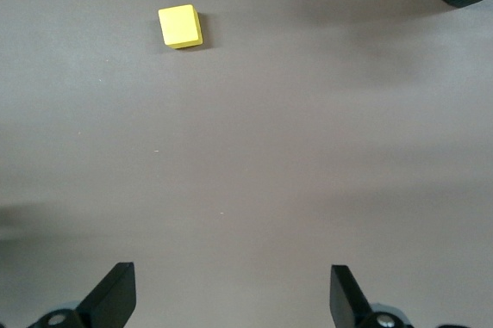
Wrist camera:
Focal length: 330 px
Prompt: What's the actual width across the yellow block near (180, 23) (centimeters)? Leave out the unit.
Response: 5.4

